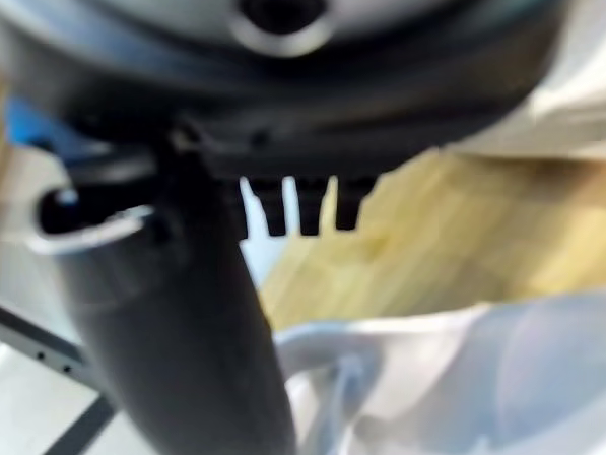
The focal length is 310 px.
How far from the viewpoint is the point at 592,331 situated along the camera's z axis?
0.103 m

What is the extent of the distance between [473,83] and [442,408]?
0.138 metres

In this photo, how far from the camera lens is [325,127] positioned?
5.2 centimetres

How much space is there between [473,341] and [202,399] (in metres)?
0.116

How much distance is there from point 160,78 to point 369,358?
15.2 cm

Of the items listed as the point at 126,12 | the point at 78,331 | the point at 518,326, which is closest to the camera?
the point at 126,12

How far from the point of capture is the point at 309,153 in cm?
6.0

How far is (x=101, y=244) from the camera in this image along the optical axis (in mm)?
51

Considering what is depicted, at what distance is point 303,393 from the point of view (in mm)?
159

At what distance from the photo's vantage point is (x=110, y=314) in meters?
0.057

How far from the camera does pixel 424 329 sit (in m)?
0.145

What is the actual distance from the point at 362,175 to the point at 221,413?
65 mm

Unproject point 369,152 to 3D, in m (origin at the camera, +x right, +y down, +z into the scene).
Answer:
(0.013, -0.015, 0.060)

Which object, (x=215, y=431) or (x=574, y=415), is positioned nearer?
(x=215, y=431)

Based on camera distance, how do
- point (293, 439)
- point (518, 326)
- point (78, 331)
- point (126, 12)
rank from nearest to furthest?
point (126, 12) < point (78, 331) < point (293, 439) < point (518, 326)

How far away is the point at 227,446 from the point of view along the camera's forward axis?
73 millimetres

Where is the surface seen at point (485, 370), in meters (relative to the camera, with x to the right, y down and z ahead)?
(0.077, 0.060, 0.125)

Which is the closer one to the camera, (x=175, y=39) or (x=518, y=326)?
(x=175, y=39)

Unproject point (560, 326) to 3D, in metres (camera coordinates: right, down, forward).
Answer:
(0.096, 0.037, 0.110)

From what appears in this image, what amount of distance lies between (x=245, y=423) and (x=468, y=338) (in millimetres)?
105

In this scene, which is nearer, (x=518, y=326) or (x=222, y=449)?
(x=222, y=449)

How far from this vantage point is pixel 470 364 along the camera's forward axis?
0.426ft

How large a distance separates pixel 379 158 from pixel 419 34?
0.078 ft
